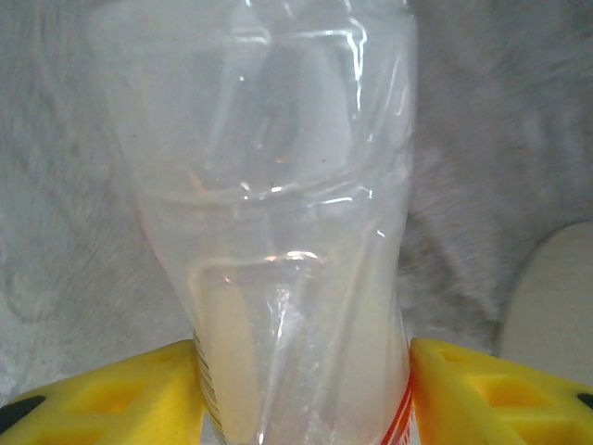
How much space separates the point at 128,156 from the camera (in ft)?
0.54

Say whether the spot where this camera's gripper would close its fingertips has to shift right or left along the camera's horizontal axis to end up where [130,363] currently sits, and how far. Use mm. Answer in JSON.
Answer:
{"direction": "left", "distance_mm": 37}

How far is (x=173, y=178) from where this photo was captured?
174mm

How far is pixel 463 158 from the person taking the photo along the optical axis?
0.841ft

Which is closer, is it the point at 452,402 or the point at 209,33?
the point at 452,402

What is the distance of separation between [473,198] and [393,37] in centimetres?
12.6

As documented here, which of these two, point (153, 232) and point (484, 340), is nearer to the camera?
point (153, 232)

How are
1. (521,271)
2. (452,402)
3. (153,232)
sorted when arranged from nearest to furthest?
1. (452,402)
2. (153,232)
3. (521,271)

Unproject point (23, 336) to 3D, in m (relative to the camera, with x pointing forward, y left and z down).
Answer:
(0.149, 0.115, 0.047)

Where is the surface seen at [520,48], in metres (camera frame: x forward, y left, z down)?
(0.276, -0.169, -0.134)

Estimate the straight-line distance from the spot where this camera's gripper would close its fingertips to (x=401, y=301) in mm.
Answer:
161

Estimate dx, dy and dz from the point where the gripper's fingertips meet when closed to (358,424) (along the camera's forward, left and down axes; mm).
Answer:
(-20, -10, 6)

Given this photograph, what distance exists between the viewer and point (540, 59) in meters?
0.29

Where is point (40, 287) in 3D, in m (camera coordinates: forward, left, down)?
(0.150, 0.109, 0.027)

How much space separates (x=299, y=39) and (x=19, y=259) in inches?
6.76

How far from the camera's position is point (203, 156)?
0.18m

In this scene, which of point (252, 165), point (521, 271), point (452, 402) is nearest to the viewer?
point (452, 402)

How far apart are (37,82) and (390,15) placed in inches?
7.60

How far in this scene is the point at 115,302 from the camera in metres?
0.16

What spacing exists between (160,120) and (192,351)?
0.421 ft

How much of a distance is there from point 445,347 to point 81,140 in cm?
15.8

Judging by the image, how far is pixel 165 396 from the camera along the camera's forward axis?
0.07 m

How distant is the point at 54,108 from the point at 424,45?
0.21 m

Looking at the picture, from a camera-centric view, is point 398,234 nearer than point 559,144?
Yes

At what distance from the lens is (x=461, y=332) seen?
26.7 cm

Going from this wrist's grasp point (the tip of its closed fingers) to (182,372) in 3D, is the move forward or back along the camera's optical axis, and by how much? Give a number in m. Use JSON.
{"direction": "back", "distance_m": 0.018}

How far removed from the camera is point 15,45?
142 mm
